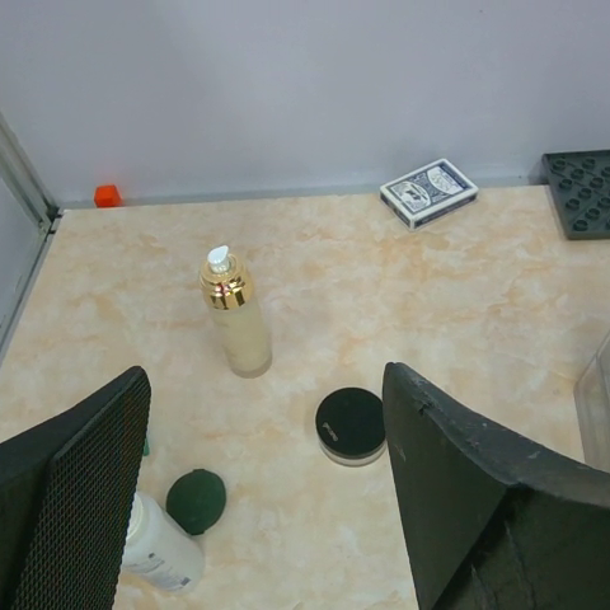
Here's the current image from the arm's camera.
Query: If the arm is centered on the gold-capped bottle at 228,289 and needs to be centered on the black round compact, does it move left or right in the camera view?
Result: right
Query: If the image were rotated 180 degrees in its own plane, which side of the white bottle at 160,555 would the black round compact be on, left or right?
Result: left
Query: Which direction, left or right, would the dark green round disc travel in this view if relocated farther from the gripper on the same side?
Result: left
